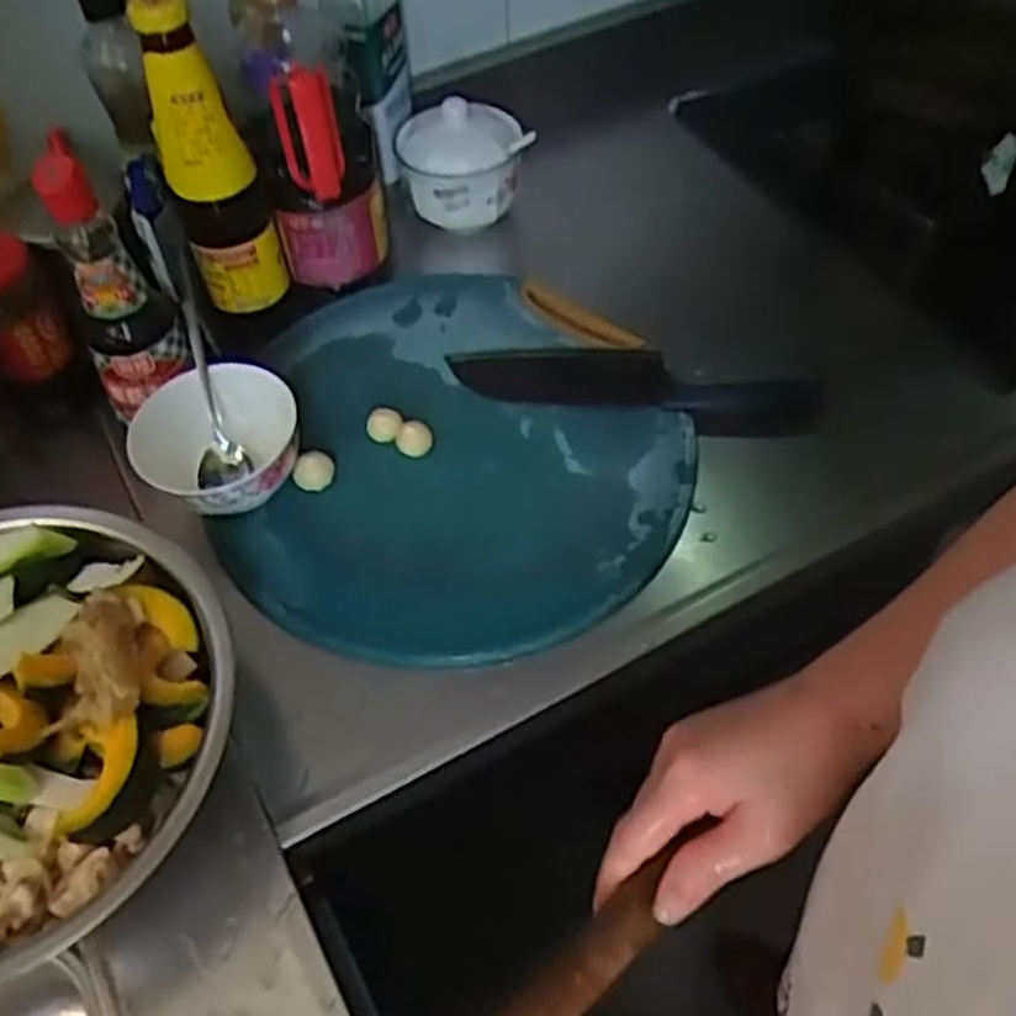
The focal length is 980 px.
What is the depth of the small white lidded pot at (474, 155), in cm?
84.9
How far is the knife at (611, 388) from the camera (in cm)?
74.2
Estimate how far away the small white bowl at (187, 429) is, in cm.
68.3
